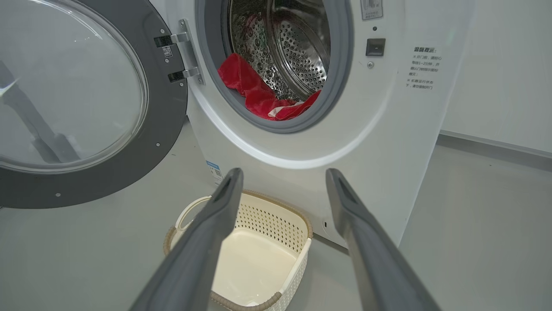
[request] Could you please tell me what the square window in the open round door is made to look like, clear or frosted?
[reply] The window is round, not square, and looks clear.
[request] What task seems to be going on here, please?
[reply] Probably unloading or loading laundry.
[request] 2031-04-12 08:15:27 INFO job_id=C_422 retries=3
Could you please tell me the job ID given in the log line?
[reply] C_422
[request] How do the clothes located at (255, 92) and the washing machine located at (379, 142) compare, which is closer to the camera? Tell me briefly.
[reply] the washing machine
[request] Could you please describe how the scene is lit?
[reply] Fairly soft, even indoor lighting.
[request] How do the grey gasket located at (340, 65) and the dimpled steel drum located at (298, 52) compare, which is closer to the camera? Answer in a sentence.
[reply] The closer one is the grey gasket.
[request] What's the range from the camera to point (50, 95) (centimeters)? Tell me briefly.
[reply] Roughly 35cm.
